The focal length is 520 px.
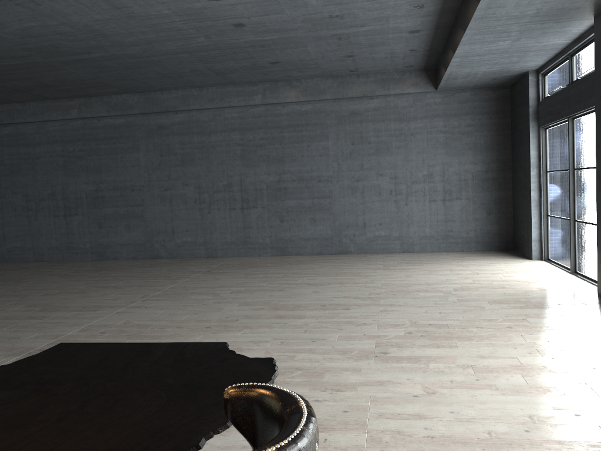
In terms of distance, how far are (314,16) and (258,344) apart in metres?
5.19

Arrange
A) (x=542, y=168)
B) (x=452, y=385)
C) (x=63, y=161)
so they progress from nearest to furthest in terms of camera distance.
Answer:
(x=452, y=385) < (x=542, y=168) < (x=63, y=161)

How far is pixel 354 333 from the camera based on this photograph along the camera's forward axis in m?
5.92

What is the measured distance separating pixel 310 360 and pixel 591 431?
244 centimetres

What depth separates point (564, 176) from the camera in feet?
30.6

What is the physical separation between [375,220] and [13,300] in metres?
7.88

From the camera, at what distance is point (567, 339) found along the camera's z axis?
5327 mm

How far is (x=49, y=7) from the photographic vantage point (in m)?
7.22

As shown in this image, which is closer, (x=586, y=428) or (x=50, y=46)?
(x=586, y=428)

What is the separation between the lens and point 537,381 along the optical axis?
4254 mm

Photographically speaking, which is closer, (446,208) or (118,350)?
(118,350)

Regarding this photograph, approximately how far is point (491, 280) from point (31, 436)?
26.5ft

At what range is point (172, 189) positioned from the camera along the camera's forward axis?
13.6 meters

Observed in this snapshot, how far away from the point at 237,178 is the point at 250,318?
22.7 feet

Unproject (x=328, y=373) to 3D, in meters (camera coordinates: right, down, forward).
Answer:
(0.26, 1.37, 4.68)

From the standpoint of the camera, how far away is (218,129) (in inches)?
523

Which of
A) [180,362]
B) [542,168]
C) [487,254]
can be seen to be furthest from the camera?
[487,254]

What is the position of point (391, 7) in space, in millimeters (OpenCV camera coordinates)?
(1371, -3209, 7870)

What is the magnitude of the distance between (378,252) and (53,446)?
11.5 metres

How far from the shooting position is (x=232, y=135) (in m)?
13.2

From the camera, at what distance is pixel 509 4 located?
21.1 feet

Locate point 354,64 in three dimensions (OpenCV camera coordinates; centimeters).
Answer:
(119, -341, 1137)

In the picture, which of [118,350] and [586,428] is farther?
[586,428]
